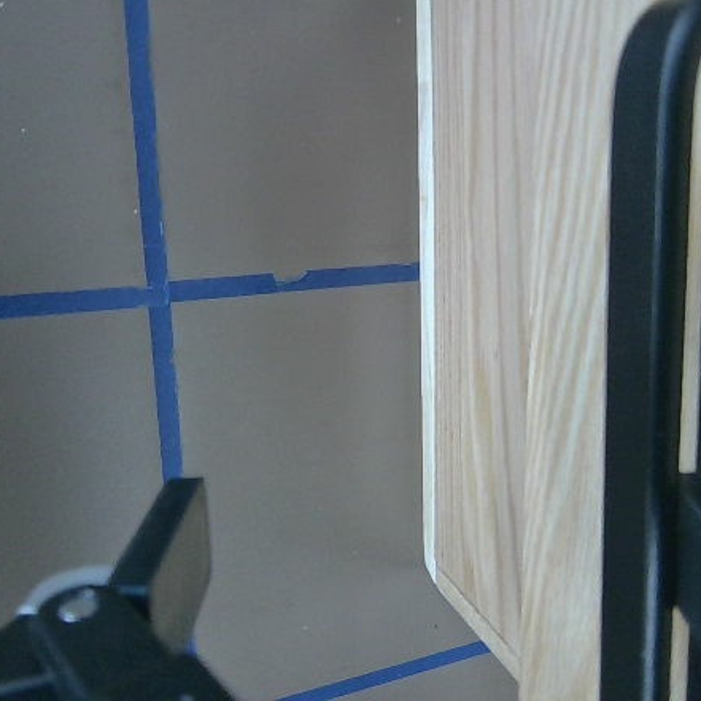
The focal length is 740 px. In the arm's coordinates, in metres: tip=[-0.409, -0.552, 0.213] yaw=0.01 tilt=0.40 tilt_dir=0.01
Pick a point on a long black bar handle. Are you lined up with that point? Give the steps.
Long black bar handle: pixel (654, 104)
Spot straight below the gripper: (238, 318)
Offset right in the picture ≈ 0.025 m
Offset up in the picture ≈ 0.079 m
Picture right, in the arm's axes = (cos(yaw), sin(yaw)) = (cos(0.01), sin(0.01)) = (1.000, 0.010)
Picture up, in the arm's axes = (-sin(yaw), cos(yaw)) = (-0.010, 1.000)
Move = offset right × picture right + offset up × picture up = 0.025 × (1.000, 0.010) + 0.079 × (-0.010, 1.000) = (0.024, 0.079) m
New position = tip + move = (-0.409, -0.552) + (0.024, 0.079) = (-0.385, -0.473) m
Distance to move = √(0.024² + 0.079²) = 0.083 m
Lined up (within 0.02 m)? 0.083 ≥ 0.02, so no
